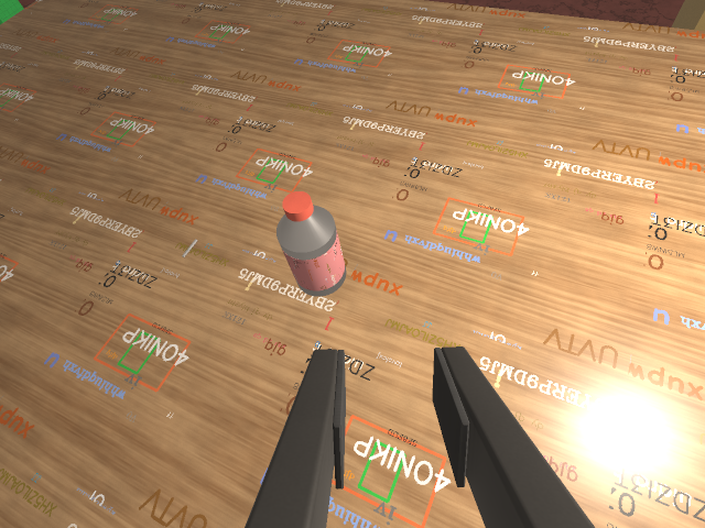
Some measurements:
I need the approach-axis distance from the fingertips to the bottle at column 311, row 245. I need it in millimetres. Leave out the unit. 311
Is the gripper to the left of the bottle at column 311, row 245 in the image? no
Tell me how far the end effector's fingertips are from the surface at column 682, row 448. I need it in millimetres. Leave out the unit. 419
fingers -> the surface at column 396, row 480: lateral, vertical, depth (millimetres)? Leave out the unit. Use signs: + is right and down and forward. (29, 249, 207)
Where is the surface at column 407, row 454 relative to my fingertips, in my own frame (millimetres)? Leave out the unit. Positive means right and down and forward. (41, 234, 224)
